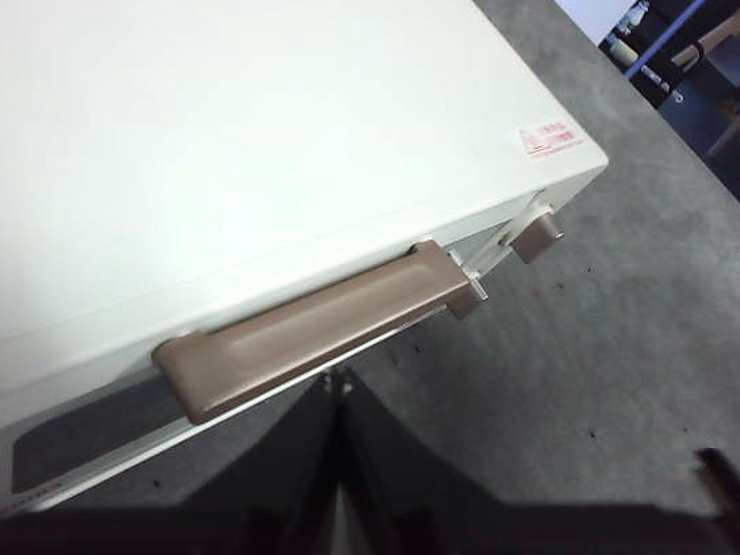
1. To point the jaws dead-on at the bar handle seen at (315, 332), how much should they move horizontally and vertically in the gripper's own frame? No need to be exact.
1 cm to the left, 3 cm down.
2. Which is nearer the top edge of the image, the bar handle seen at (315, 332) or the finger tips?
The bar handle seen at (315, 332).
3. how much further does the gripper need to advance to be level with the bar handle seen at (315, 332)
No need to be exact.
Around 9 cm.
